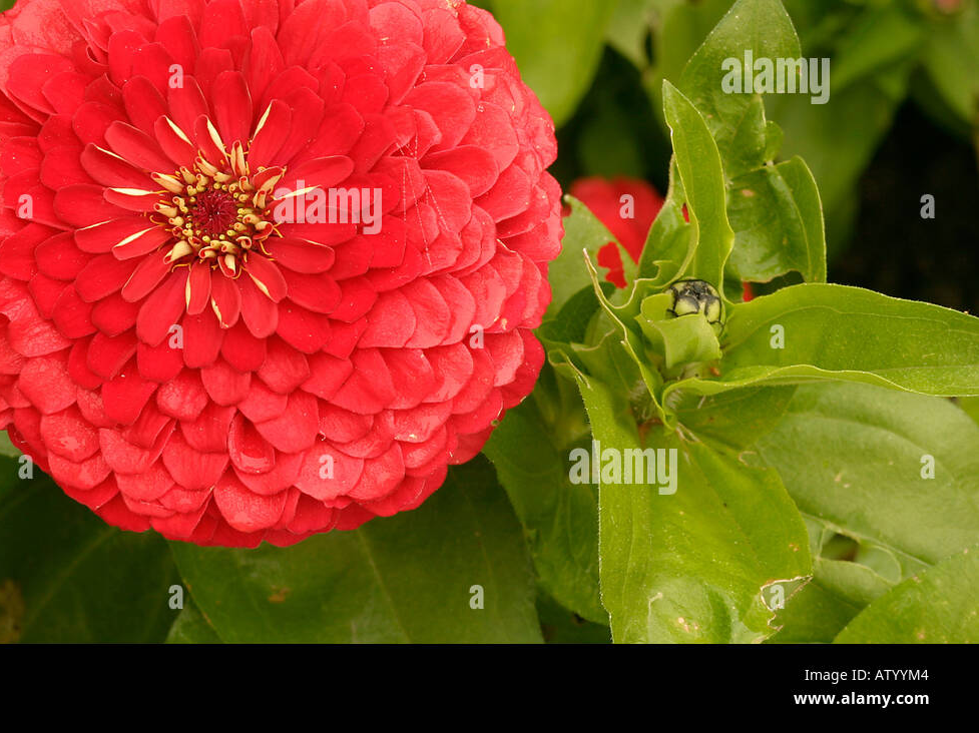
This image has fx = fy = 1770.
Q1. Straight-line distance, the green leaf at (380, 576) to the red zinnia flower at (205, 240)? Answer in cm. Reply in plain English.
A1. About 7.1cm.

Q2. Could you check if the green leaf at (380, 576) is closer to the camera than 42cm? (Y/N)
A2. Y

Q3. Compute the depth of the flower center disc at (217, 209) in camera coordinates. Answer in cm. Reply in plain English.
A3. Looks like 27.6cm.

Q4. Find the distance between the spot at pixel (849, 487) and the camera. Answer in cm. Reply in plain English.
A4. Close to 30.9cm.

Q5. How far off is the red zinnia flower at (205, 240) from whoever took this picture? Answer in cm. Reply in plain English.
A5. Close to 27.4cm.

Q6. Find the distance between the spot at pixel (218, 269) and the camera. Answer in cm. Reply in plain English.
A6. Roughly 27.4cm from the viewpoint.

Q7. What's the z-distance of the spot at pixel (37, 270) from the camera? Answer in cm. Reply in plain English.
A7. It's about 26.3cm away.

Q8. From this vantage point, how far off is the spot at pixel (33, 74)? Answer in cm. Reply in plain English.
A8. It's about 26.4cm away.

